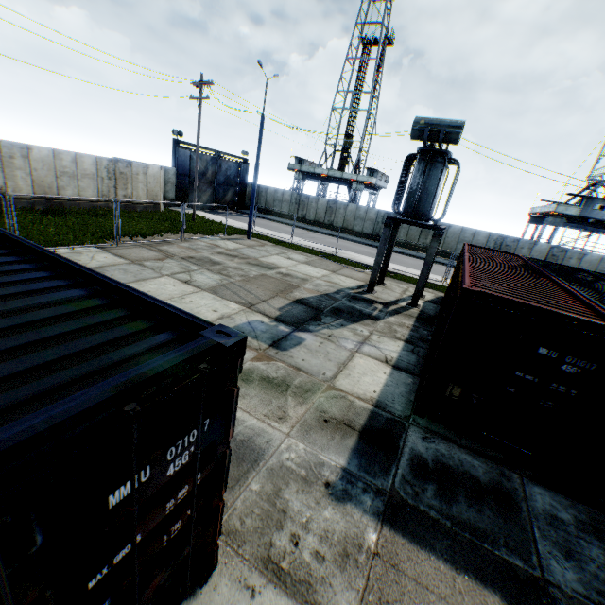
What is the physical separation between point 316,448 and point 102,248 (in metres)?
13.5

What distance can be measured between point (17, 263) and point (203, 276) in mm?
9454

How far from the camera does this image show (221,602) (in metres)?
3.20

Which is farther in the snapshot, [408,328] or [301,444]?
[408,328]

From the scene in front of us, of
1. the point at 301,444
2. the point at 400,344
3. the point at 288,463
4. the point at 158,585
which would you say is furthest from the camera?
the point at 400,344

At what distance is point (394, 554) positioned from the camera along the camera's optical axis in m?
3.95

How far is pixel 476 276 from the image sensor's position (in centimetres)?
771

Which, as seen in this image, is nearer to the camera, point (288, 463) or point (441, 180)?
point (288, 463)

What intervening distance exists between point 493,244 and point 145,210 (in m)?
31.2

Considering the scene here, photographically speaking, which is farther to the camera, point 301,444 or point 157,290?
point 157,290

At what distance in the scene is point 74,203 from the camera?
64.2 feet

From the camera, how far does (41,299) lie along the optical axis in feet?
8.48

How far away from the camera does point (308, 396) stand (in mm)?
6609

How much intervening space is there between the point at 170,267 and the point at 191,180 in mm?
22210

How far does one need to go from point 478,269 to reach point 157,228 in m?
18.0

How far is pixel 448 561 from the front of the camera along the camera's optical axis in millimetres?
3992

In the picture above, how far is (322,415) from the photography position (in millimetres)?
6137

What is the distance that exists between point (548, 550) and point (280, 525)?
3.92 meters

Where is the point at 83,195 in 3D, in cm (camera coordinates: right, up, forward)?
(-1441, 707, 1992)

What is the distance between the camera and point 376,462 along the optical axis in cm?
527

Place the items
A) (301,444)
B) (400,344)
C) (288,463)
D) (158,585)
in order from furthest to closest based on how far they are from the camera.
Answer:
1. (400,344)
2. (301,444)
3. (288,463)
4. (158,585)

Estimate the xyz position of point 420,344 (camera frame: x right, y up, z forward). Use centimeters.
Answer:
(398, -142, 1023)

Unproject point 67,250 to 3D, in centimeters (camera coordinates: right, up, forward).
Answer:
(-969, 212, 1248)
